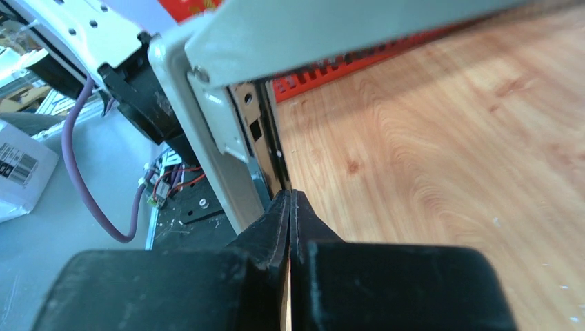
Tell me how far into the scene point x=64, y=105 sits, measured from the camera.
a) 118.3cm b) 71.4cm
b)
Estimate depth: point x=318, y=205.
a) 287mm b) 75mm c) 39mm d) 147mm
a)
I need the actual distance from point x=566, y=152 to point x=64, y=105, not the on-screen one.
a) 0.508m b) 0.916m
b)
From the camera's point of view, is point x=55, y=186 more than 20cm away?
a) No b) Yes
b)
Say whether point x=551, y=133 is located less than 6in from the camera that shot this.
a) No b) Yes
a)
